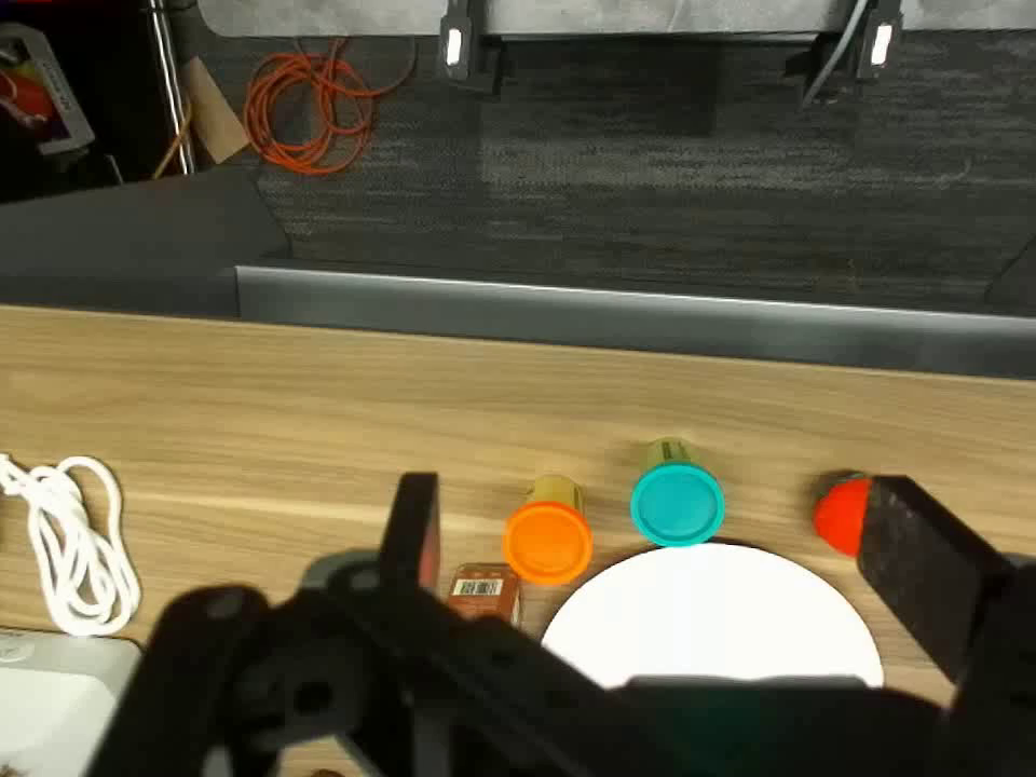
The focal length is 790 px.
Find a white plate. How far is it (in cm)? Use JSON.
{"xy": [704, 611], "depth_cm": 51.2}
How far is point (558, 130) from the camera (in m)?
1.482
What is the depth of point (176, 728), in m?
0.086
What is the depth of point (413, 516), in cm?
13.6
